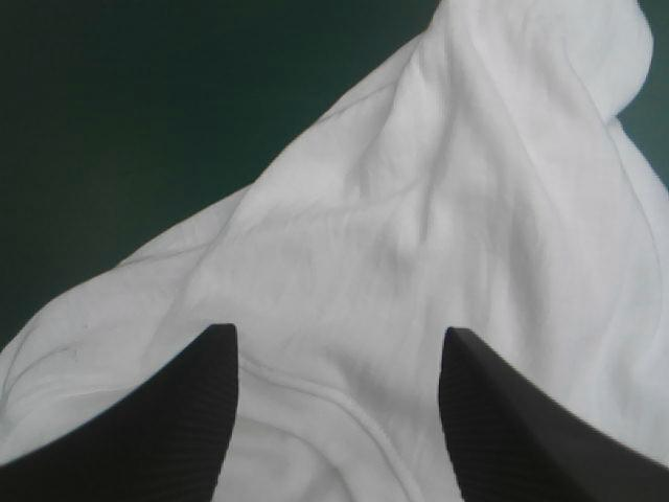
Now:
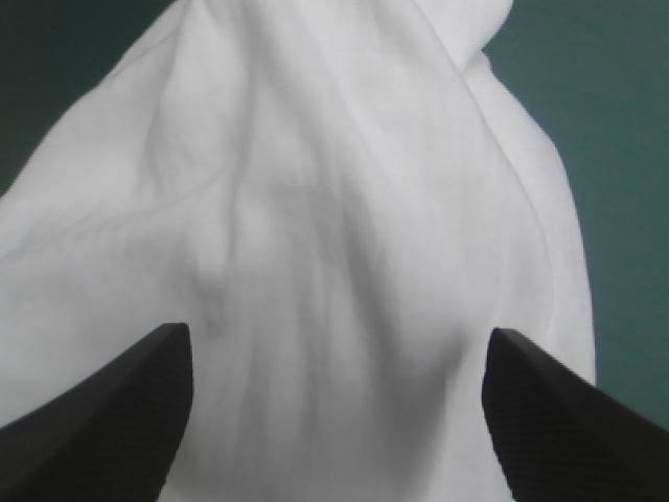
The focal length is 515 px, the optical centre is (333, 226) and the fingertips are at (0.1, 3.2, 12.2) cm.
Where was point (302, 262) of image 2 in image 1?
[472, 252]
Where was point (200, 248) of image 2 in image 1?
[400, 233]
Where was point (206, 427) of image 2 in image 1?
[392, 361]
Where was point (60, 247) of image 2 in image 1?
[296, 224]
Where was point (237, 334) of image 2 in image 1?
[418, 298]
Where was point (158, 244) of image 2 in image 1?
[368, 227]
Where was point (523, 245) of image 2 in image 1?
[641, 263]
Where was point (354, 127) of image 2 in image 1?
[528, 157]
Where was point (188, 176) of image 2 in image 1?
[390, 184]
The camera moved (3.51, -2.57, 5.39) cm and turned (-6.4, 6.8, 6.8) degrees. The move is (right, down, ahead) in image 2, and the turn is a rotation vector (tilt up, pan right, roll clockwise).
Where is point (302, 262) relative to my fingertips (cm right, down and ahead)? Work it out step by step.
In image 1: (472, 252)
Lens distortion: small
Corrected for the turn = (472, 252) rotated by (6.4, -6.8, -6.8) degrees = (407, 182)
Disparity in x = 407 − 302 = 105 px
Pixels from centre = 407 − 333 = 74 px
Depth = (focal length × move right − pixels from centre × move ahead) / disparity = (515 × 3.51 − 74 × 5.39) / 105 = (1807.65 − 398.86) / 105 = 1408.79 / 105 = 13.4 cm
Right of the camera = (x − centre x) × depth / focal length = (302 − 333) × 13.4 / 515 = -0.8 cm
Down from the camera = (y − centre y) × depth / focal length = (262 − 226) × 13.4 / 515 = 0.9 cm
Offset = (right, down, depth) − fingertips = (-0.8, 0.9, 13.4) − (0.1, 3.2, 12.2) = (-0.9, -2.3, 1.2) cm
Between the fingers? no
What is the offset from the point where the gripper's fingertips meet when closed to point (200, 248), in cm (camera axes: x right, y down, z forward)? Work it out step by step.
In image 1: (400, 233)
Lens distortion: small
Corrected for the turn = (400, 233) rotated by (6.4, -6.8, -6.8) degrees = (336, 171)
Disparity in x = 336 − 200 = 136 px
Pixels from centre = 336 − 333 = 3 px
Depth = (focal length × move right − pixels from centre × move ahead) / disparity = (515 × 3.51 − 3 × 5.39) / 136 = (1807.65 − 16.17) / 136 = 1791.48 / 136 = 13.2 cm
Right of the camera = (x − centre x) × depth / focal length = (200 − 333) × 13.2 / 515 = -3.4 cm
Down from the camera = (y − centre y) × depth / focal length = (248 − 226) × 13.2 / 515 = 0.6 cm
Offset = (right, down, depth) − fingertips = (-3.4, 0.6, 13.2) − (0.1, 3.2, 12.2) = (-3.5, -2.6, 1.0) cm
Between the fingers? no
